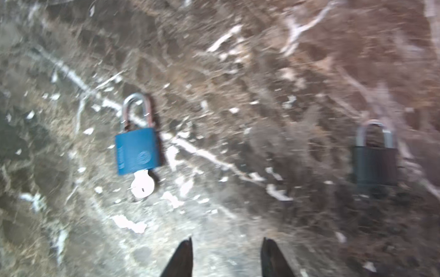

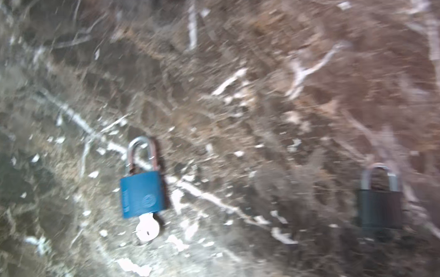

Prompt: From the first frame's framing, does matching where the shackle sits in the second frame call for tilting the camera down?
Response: no

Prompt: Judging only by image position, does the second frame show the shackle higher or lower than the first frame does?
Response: lower

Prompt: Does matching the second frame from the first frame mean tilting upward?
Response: yes

